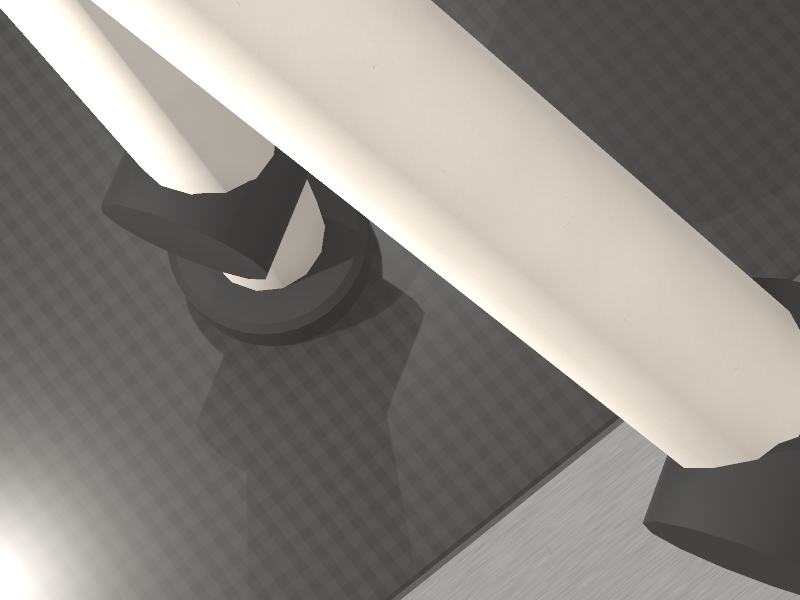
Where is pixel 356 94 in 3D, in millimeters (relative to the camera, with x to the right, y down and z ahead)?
(-11, -50, 463)

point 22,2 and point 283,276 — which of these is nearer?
point 22,2

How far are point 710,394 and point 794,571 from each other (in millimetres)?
60

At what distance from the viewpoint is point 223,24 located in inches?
17.71

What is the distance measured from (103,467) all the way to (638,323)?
44.0 cm

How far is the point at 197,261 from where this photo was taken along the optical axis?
0.776 m

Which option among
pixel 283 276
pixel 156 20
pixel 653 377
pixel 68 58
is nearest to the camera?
pixel 156 20

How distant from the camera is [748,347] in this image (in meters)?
0.518

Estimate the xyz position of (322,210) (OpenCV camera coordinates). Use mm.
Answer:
(-36, -41, 871)

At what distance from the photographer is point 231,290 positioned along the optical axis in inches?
34.07

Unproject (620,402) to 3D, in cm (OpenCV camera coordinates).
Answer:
(6.1, 2.8, 52.4)

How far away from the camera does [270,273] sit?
83.6 cm

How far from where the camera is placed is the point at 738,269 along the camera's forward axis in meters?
0.530

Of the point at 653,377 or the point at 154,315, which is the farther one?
the point at 154,315

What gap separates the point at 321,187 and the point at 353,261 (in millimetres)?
39

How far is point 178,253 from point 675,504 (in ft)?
0.983

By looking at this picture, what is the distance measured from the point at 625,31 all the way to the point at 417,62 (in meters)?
0.467

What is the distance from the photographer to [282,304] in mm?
862

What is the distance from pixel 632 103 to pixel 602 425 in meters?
0.157

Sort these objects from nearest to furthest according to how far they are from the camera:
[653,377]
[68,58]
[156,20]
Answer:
[156,20]
[653,377]
[68,58]

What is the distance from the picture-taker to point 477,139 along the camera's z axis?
0.476 metres

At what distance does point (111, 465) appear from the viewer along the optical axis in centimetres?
88.7

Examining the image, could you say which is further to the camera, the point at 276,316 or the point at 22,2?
the point at 276,316
